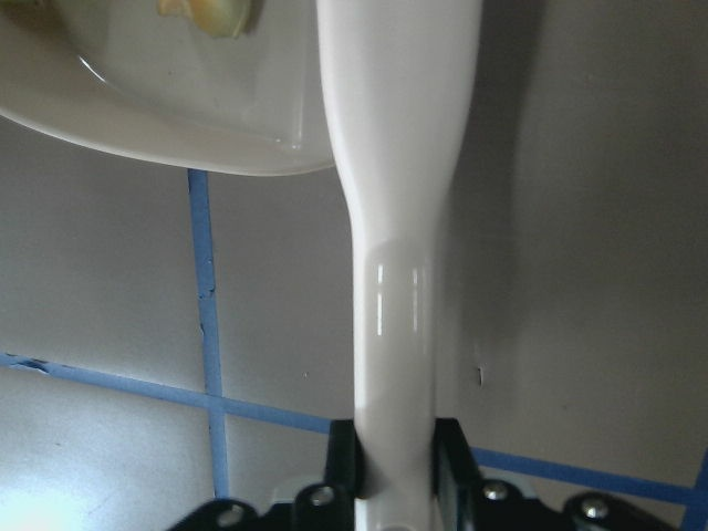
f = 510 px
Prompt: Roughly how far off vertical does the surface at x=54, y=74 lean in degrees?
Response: about 28°

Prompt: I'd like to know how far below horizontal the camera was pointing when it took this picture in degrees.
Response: about 65°

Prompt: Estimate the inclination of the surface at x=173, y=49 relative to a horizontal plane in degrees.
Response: about 2°

